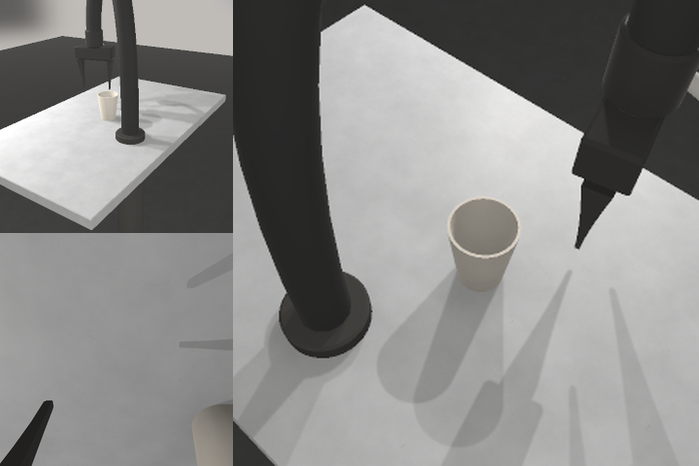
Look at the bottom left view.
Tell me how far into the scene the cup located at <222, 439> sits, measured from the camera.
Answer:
18.1 centimeters
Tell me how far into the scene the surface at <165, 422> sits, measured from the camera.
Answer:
23.1 centimeters
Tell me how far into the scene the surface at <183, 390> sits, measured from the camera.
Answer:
21.2 centimeters
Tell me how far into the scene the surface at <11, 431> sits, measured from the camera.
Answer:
24.3 centimeters
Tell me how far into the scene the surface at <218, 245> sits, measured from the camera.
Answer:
15.4 centimeters
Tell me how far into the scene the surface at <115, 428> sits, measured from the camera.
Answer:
23.7 centimeters
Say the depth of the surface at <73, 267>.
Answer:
16.5 centimeters
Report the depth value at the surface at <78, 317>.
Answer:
18.3 centimeters
